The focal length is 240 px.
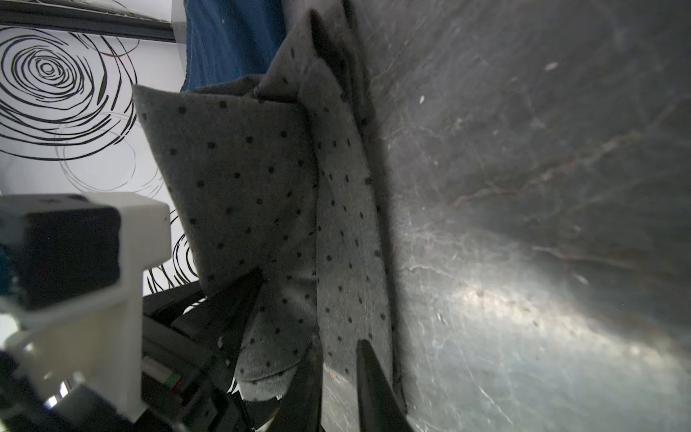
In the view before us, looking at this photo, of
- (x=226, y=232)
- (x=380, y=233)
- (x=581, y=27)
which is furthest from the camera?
(x=226, y=232)

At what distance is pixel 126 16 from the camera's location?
22.38 inches

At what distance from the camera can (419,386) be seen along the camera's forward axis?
15.9 cm

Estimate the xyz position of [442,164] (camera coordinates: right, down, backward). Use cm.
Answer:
(4.8, -2.2, -11.3)

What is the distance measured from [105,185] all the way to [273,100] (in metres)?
0.664

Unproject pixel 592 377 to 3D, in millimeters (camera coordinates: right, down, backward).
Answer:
(90, 54, -85)

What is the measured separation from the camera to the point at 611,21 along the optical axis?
6.5 centimetres

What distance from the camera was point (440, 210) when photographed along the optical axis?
0.389 ft

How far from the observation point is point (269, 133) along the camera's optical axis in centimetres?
16.9

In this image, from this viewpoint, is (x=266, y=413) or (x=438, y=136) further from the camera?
(x=266, y=413)

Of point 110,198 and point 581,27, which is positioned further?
point 110,198

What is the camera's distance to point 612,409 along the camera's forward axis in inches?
3.28

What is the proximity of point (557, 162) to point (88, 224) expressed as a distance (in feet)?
0.566

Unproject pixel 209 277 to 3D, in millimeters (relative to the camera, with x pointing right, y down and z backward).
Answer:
(-96, 43, -178)

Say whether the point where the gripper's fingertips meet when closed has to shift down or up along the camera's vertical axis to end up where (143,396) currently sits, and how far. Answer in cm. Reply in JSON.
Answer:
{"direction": "down", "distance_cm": 3.3}

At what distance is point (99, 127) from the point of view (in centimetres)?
57.5

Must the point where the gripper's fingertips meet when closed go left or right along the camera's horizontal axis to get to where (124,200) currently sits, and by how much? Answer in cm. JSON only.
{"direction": "left", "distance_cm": 10.0}

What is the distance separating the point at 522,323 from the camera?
10.0 centimetres

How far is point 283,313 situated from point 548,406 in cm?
18.6

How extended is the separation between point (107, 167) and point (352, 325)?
722 millimetres

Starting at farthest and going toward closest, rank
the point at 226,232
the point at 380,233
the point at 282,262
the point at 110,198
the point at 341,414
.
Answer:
the point at 341,414
the point at 282,262
the point at 226,232
the point at 380,233
the point at 110,198

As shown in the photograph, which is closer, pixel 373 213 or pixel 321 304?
pixel 373 213

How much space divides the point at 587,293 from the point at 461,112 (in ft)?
0.246

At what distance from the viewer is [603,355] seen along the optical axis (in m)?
0.082

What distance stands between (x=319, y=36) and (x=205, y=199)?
0.122 meters

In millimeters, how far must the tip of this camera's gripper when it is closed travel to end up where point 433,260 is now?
66

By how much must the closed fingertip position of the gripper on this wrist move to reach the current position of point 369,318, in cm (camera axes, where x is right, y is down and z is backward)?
(2.2, 2.0, -8.2)
